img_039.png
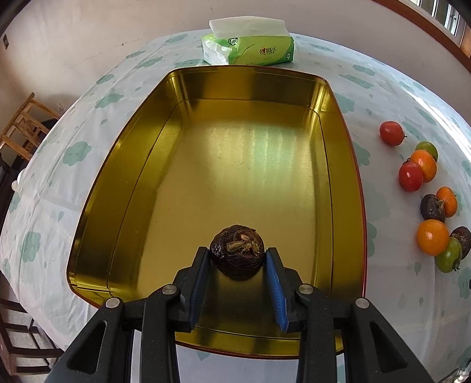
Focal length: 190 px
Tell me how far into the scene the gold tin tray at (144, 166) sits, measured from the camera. 7 in
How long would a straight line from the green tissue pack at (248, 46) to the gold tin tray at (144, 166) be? 9 in
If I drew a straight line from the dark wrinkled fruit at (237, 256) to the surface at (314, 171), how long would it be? 4 in
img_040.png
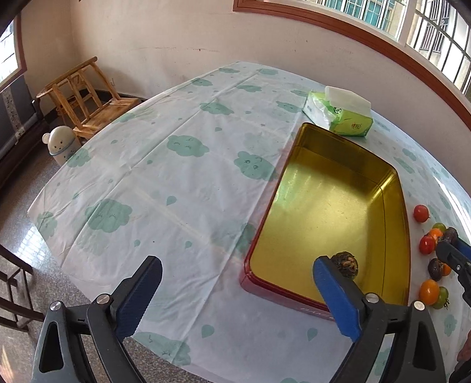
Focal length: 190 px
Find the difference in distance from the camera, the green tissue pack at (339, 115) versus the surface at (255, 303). 6 in
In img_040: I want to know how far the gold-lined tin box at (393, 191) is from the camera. 9 in
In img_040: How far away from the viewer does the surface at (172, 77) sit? 43 in
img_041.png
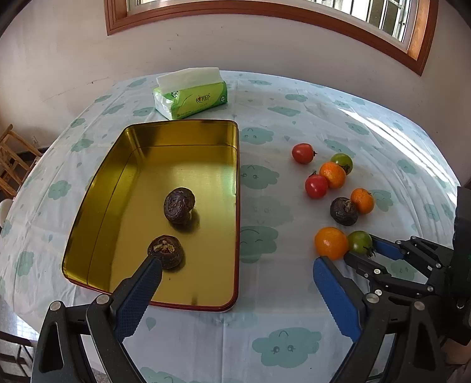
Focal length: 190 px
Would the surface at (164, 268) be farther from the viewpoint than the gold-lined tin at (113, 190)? no
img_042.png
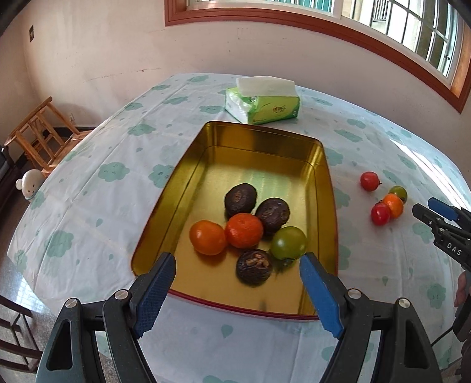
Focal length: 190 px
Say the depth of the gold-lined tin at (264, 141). 11 in
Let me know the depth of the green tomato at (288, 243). 7 in
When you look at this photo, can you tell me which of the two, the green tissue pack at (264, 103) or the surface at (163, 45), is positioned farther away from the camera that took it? the surface at (163, 45)
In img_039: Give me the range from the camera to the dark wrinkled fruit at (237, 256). 4 in
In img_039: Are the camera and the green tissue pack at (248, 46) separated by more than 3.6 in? yes
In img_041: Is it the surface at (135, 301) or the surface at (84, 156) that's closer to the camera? the surface at (135, 301)
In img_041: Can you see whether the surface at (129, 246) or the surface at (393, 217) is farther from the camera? the surface at (393, 217)
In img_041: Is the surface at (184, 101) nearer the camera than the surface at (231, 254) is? no
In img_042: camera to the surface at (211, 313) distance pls 6 in
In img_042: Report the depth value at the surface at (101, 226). 8 in
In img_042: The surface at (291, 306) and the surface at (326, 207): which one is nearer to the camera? the surface at (291, 306)
